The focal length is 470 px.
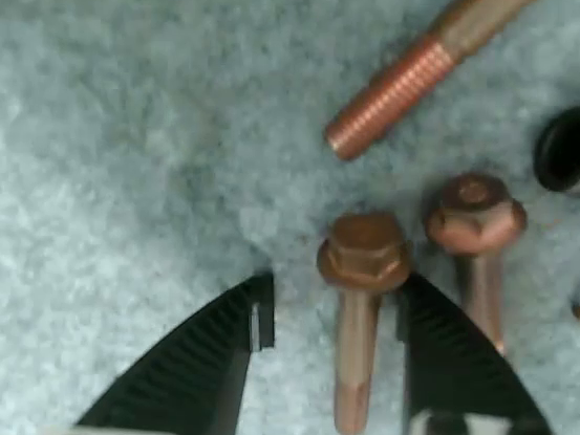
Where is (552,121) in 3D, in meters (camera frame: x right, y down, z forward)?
(0.057, -0.021, 0.101)

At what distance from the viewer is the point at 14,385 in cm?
13.4

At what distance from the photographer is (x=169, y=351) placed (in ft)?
0.32

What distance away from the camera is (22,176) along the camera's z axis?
10.3 centimetres

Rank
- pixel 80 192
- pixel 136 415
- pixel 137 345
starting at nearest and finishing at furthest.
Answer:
pixel 136 415
pixel 80 192
pixel 137 345

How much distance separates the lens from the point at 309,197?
10.8cm

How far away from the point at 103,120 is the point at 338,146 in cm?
4.8

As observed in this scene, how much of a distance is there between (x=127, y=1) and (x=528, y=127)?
0.280 feet

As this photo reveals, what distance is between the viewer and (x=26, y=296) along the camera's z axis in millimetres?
119

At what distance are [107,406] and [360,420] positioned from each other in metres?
0.08

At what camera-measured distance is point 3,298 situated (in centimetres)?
11.9

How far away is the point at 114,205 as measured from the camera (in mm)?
107

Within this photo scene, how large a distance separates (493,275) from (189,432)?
7.4 centimetres

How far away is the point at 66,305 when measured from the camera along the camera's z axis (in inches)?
4.76

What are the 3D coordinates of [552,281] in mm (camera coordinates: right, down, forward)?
(69, 17, 125)

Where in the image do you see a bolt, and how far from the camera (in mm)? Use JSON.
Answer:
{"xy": [357, 322], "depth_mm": 114}

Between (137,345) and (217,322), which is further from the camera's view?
(137,345)

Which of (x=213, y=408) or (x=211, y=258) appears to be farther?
(x=211, y=258)
